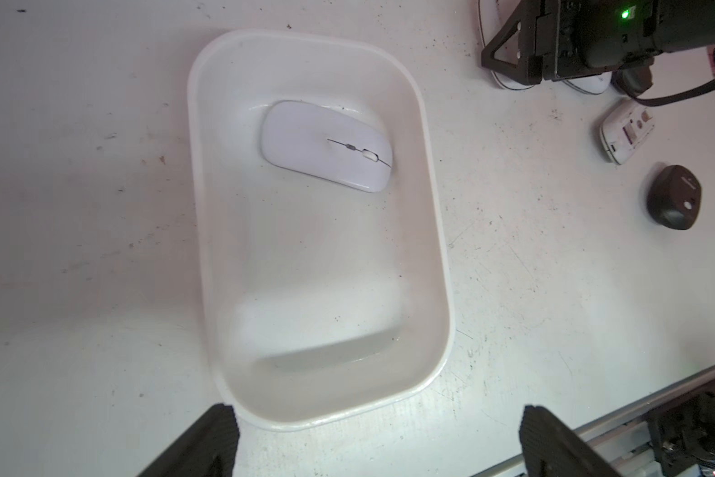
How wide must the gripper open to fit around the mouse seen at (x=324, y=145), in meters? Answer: 0.056 meters
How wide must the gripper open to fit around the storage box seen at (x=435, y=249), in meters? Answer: 0.160 meters
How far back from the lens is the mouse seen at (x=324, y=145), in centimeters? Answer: 24.8 centimeters
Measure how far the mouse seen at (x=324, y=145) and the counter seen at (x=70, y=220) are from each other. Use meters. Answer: 0.183 meters
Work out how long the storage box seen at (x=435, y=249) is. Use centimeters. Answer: 24.5 centimeters
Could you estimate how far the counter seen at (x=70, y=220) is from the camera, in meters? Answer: 0.210 meters
